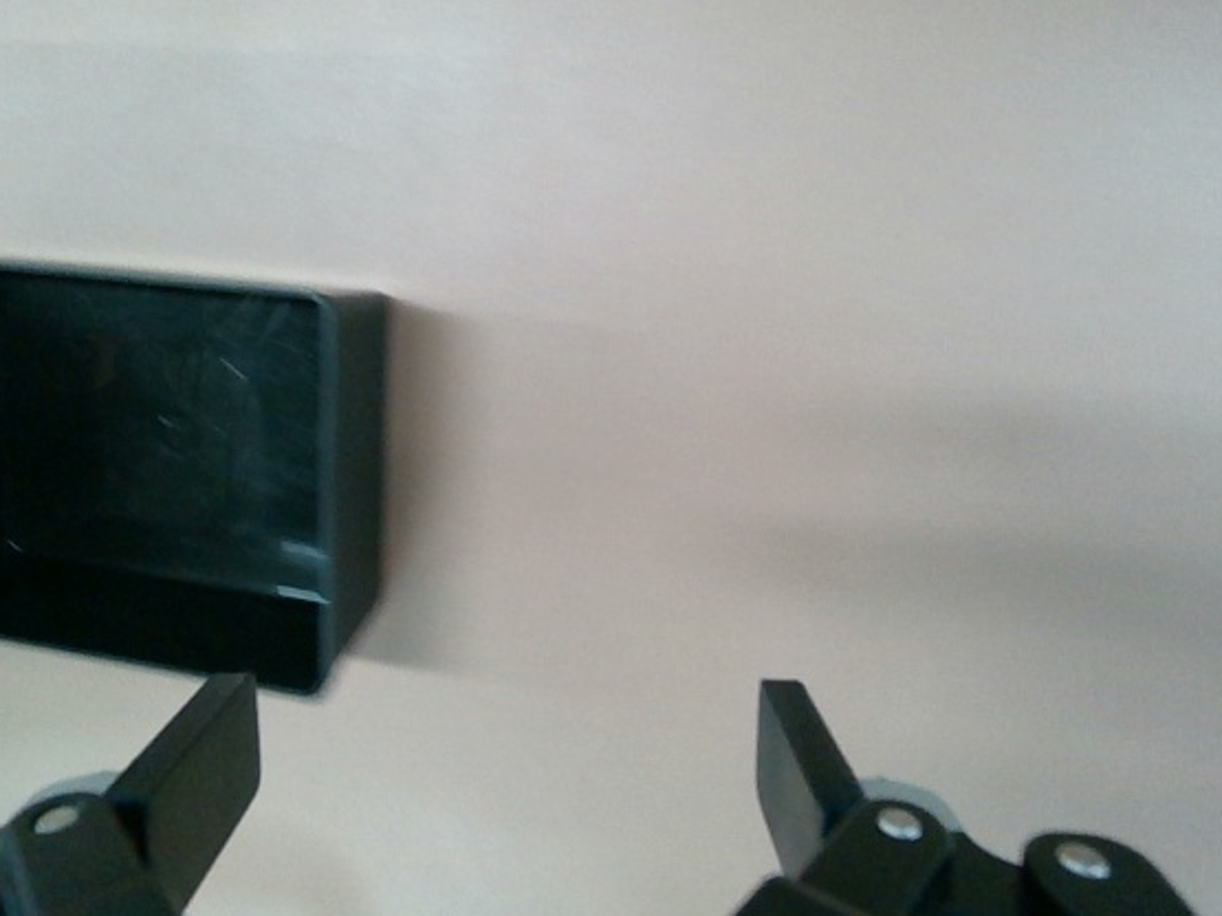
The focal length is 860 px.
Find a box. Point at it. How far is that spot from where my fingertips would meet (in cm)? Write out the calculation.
Where the fingertips would meet: at (517, 701), depth: about 16.4 cm
Box: at (119, 465), depth: about 60.3 cm
Ahead = object depth - fingertip depth = 60.3 - 16.4 = 43.9 cm
Right of the fingertips: about -31.2 cm
Down from the fingertips: about -0.7 cm
Straight-line distance = sqrt(ahead^2 + right^2 + down^2) = sqrt(43.9^2 + (-31.2)^2 + (-0.7)^2) = 53.9 cm
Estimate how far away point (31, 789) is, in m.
0.689
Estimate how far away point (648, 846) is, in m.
0.586
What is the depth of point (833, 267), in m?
0.493
